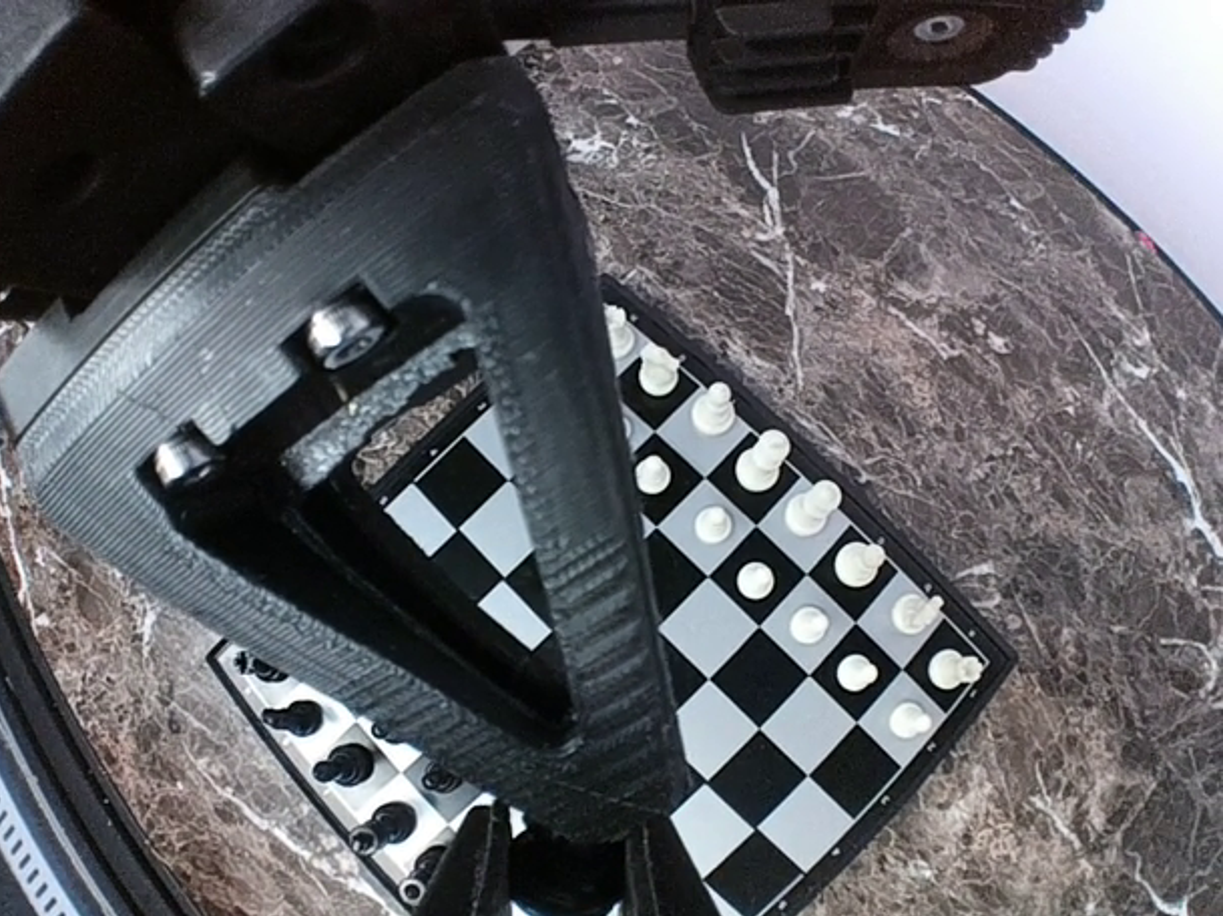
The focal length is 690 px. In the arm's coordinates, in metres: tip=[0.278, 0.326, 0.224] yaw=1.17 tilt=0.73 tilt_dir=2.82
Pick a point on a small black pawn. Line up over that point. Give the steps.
Small black pawn: pixel (302, 718)
Where the gripper would land: (564, 832)
Offset right in the picture ≈ -0.134 m
Offset up in the picture ≈ 0.001 m
Picture right, in the arm's axes = (cos(yaw), sin(yaw)) = (cos(1.17), sin(1.17)) = (0.390, 0.921)
Picture up, in the arm's axes = (-sin(yaw), cos(yaw)) = (-0.921, 0.390)
Move = offset right · picture right + offset up · picture up = -0.134 · (0.390, 0.921) + 0.001 · (-0.921, 0.390) = (-0.053, -0.123) m
Goal = tip + move = (0.278, 0.326) + (-0.053, -0.123) = (0.225, 0.203) m
Length of the move = √((-0.053)² + (-0.123)²) = 0.134 m
Lined up before moving (within 0.02 m)? 0.134 ≥ 0.02, so no
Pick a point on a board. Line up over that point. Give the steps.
Board: pixel (796, 758)
Where the gripper would land: (564, 832)
Offset right in the picture ≈ 0.086 m
Offset up in the picture ≈ -0.016 m, ignoring height (the point only appears above the landing spot because of the viewpoint)
Picture right, in the arm's axes = (cos(yaw), sin(yaw)) = (cos(1.17), sin(1.17)) = (0.390, 0.921)
Picture up, in the arm's axes = (-sin(yaw), cos(yaw)) = (-0.921, 0.390)
Move = offset right · picture right + offset up · picture up = 0.086 · (0.390, 0.921) + (-0.016) · (-0.921, 0.390) = (0.048, 0.073) m
Goal = tip + move = (0.278, 0.326) + (0.048, 0.073) = (0.326, 0.399) m
Length of the move = √(0.048² + 0.073²) = 0.087 m
Lined up before moving (within 0.02 m)? 0.087 ≥ 0.02, so no
